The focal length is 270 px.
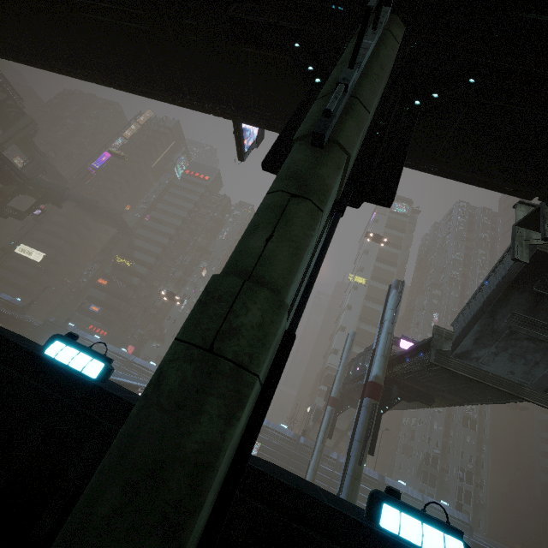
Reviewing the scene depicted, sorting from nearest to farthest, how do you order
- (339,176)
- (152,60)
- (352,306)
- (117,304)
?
(339,176) < (152,60) < (117,304) < (352,306)

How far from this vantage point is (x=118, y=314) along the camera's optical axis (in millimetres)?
60750

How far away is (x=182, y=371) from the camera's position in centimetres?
199

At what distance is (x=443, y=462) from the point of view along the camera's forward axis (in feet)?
169

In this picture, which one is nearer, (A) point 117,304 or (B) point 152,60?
(B) point 152,60

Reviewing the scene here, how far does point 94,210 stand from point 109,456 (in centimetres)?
6796

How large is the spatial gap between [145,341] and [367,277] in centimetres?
5695

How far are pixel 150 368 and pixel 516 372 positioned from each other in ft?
153

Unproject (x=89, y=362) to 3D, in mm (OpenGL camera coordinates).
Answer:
(-3141, -1509, -4664)

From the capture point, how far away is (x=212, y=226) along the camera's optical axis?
74.6 metres

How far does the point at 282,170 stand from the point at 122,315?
6645 cm

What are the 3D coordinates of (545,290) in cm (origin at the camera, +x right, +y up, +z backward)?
(1032, -64, -1043)

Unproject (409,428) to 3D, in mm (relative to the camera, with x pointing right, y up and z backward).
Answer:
(29285, -33350, -59125)

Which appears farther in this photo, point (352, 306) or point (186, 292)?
point (352, 306)

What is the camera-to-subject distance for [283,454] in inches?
1540

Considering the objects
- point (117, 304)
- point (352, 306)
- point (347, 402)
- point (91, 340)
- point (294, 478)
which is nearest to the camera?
point (294, 478)

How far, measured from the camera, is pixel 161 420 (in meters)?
1.85

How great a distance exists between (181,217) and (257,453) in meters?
56.1

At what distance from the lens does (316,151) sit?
3166 millimetres

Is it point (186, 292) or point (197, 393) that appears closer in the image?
point (197, 393)

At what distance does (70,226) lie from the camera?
72562 millimetres

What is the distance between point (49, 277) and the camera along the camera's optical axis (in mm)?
69375

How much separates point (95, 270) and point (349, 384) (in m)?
63.6
